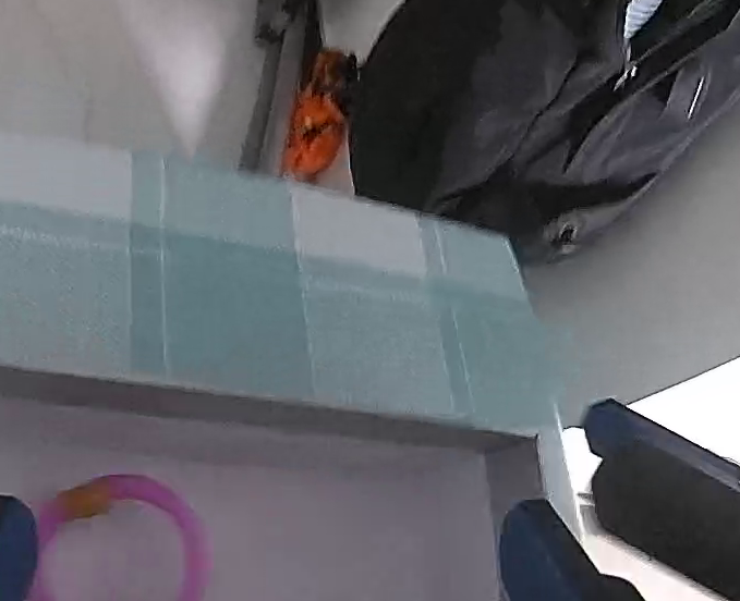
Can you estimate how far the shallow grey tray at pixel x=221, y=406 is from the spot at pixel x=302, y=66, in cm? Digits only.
86.9
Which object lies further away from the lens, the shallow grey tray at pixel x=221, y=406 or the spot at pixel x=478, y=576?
spot at pixel x=478, y=576
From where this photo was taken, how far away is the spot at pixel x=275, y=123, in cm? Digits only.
92.2
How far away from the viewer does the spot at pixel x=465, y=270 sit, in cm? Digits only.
33.8
